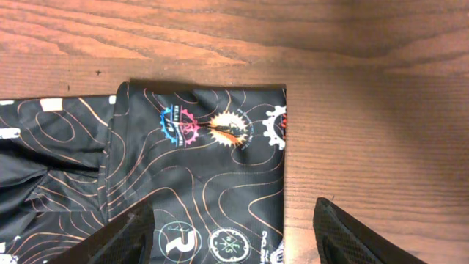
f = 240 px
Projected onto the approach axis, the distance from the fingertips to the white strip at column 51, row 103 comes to 7 in.
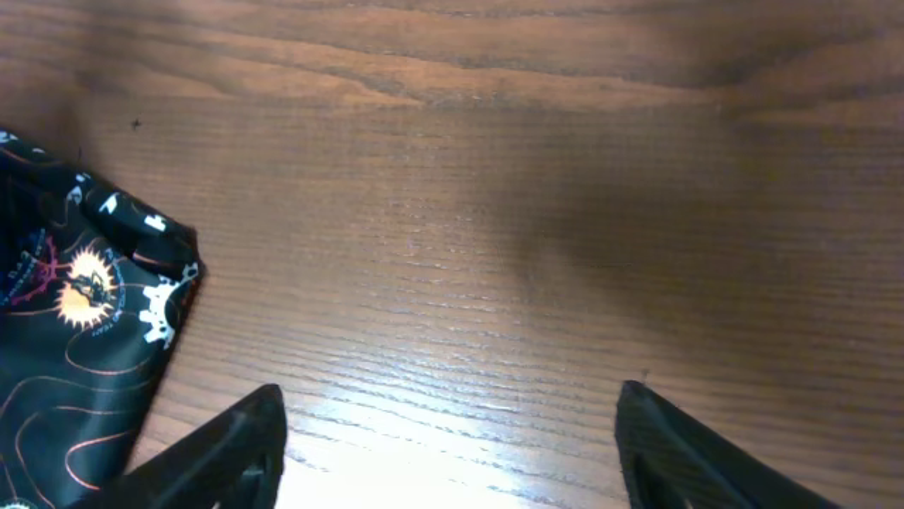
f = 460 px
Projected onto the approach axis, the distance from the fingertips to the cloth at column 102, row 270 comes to 5 in.
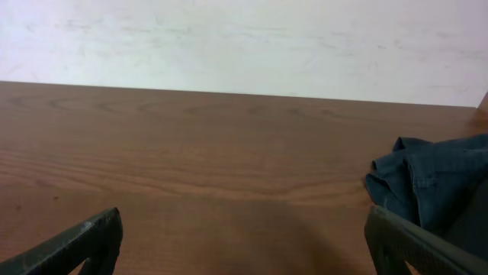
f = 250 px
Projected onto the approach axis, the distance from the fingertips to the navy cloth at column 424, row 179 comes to 7 in.
